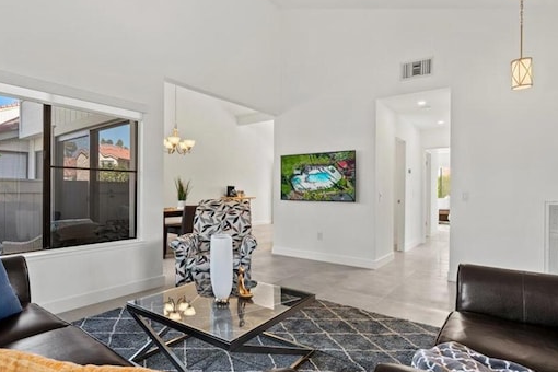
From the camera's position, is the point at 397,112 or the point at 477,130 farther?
the point at 397,112

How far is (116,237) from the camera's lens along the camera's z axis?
3679mm

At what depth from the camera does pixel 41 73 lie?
9.51ft

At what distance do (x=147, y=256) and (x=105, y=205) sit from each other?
29.3 inches

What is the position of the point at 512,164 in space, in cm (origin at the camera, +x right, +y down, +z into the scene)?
(272, -25, 422)

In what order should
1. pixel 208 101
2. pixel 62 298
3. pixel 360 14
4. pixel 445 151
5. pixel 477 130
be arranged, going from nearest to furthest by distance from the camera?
pixel 62 298
pixel 477 130
pixel 360 14
pixel 208 101
pixel 445 151

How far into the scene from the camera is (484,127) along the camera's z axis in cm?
438

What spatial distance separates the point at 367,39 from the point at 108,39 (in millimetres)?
3595

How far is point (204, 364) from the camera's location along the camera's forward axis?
221cm

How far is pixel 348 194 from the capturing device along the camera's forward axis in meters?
5.33

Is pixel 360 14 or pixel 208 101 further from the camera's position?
pixel 208 101

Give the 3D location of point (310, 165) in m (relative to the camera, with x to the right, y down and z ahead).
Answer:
(0.50, -0.33, 5.71)

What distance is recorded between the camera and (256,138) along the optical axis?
1050 centimetres

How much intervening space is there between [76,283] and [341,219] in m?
3.72

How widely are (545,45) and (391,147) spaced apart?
2.24m

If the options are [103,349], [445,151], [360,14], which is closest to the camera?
[103,349]

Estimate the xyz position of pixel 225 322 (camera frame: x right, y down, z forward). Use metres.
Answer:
(-0.30, 0.76, 1.89)

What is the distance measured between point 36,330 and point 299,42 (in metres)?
5.44

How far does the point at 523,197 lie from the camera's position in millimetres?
4171

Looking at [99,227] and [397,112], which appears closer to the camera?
[99,227]

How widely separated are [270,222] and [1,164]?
8.52 metres

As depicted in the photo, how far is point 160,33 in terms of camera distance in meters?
3.91

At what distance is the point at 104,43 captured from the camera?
338cm
